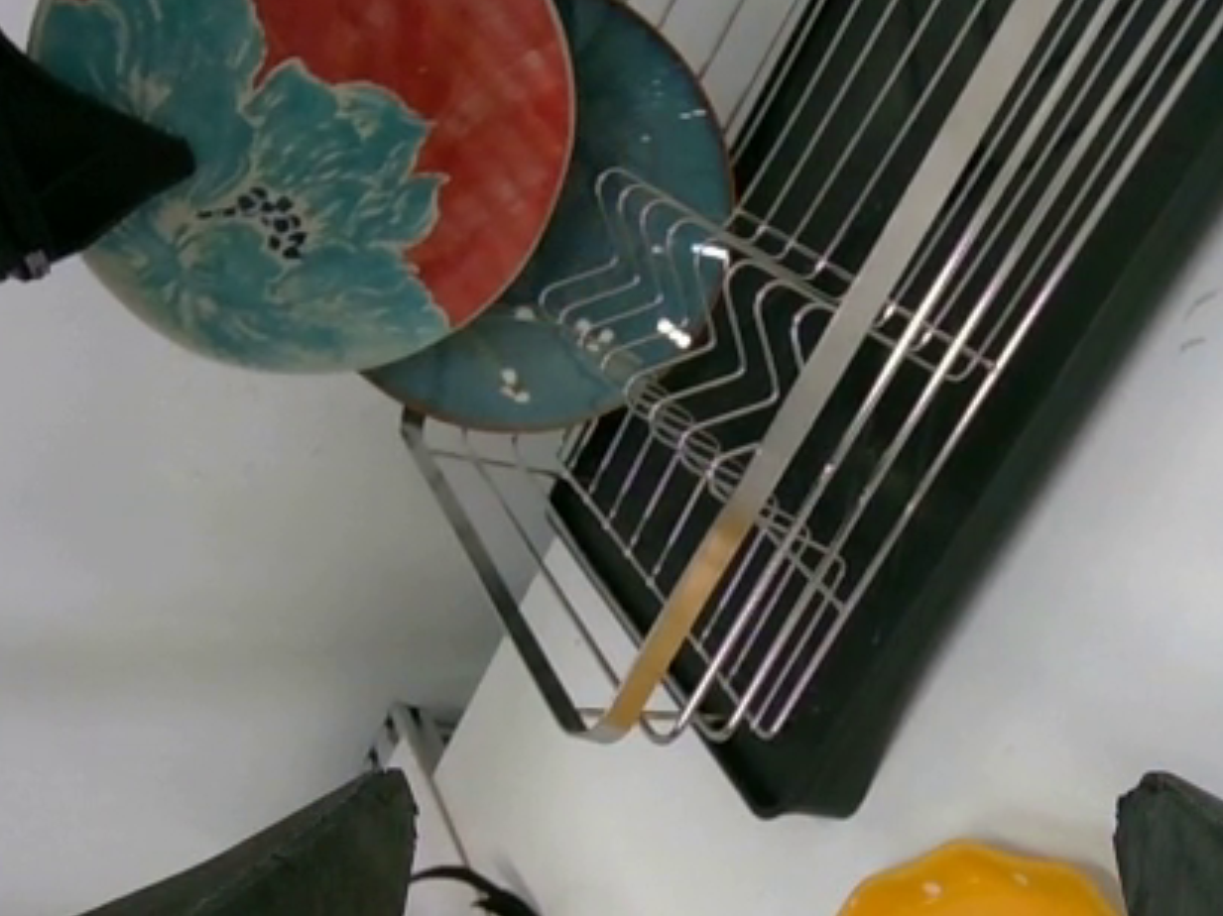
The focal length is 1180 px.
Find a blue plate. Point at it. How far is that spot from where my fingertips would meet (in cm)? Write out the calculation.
Where the fingertips would meet: pixel (764, 797), depth: about 14.9 cm
Blue plate: pixel (617, 292), depth: about 57.7 cm
Forward = object depth - fingertip depth = 57.7 - 14.9 = 42.8 cm
Right of the fingertips: about -8.1 cm
Down from the fingertips: about -18.7 cm
Distance = sqrt(forward^2 + right^2 + down^2) = sqrt(42.8^2 + (-8.1)^2 + (-18.7)^2) = 47.4 cm
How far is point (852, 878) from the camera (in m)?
0.49
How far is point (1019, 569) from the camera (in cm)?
46.6
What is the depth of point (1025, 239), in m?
0.41
